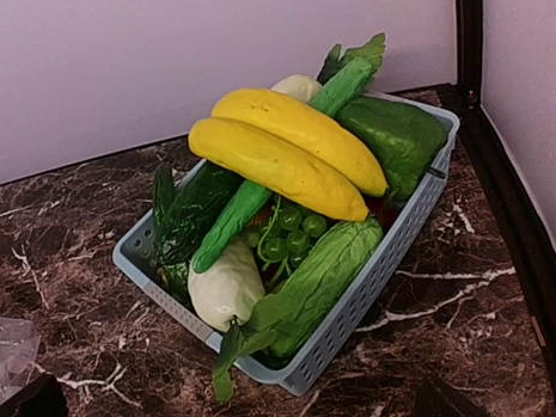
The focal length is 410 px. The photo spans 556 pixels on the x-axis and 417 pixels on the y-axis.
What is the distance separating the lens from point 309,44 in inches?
20.56

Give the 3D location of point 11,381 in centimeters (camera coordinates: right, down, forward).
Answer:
(-30.3, 20.5, 37.4)

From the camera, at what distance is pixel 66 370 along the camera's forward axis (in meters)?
0.373

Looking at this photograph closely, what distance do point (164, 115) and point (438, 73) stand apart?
1.371 feet

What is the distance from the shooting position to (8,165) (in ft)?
2.211

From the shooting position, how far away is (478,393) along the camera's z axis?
275mm

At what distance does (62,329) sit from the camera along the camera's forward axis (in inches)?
16.20

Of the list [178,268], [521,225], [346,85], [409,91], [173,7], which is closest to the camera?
[178,268]

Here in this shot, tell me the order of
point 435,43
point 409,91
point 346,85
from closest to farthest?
1. point 346,85
2. point 435,43
3. point 409,91

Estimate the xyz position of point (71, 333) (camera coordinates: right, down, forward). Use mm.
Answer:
(-230, 144, 405)

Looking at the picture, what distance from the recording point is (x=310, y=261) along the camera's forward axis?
11.34 inches

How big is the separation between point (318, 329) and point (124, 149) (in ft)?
1.692

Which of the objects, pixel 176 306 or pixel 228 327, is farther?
pixel 176 306

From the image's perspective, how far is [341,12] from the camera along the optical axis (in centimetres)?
48.7

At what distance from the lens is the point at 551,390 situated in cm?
25.6

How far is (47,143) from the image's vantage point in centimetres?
63.8

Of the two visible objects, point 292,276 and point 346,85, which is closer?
point 292,276

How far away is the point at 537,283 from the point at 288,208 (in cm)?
24.3

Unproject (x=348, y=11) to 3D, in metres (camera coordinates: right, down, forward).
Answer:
(0.096, -0.254, 0.486)

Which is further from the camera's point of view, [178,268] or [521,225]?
[521,225]

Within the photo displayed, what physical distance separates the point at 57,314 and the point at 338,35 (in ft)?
1.653

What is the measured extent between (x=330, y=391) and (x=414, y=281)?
0.124 meters

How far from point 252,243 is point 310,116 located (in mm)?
113
